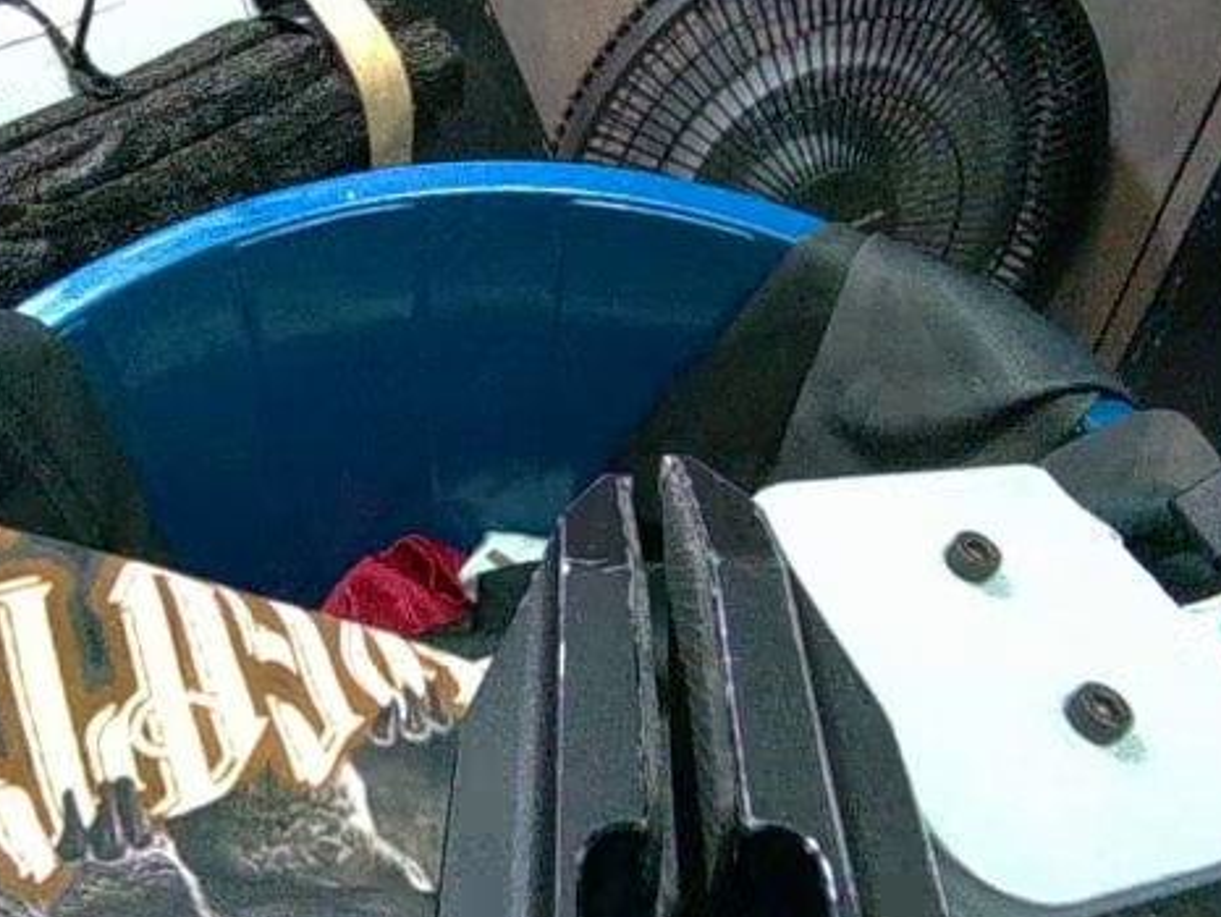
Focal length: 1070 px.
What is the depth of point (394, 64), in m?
0.324
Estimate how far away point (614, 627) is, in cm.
8.4
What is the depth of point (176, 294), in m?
0.279
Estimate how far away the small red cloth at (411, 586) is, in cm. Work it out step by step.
True span: about 4.2 cm
Opposite edges: (350, 569), (471, 603)
Apparent span = sqrt((471 - 350)^2 + (603 - 569)^2) = 126 px
Distance from the camera = focal length * true span / apparent span = 1070 * 4.2 / 126 = 35.7 cm
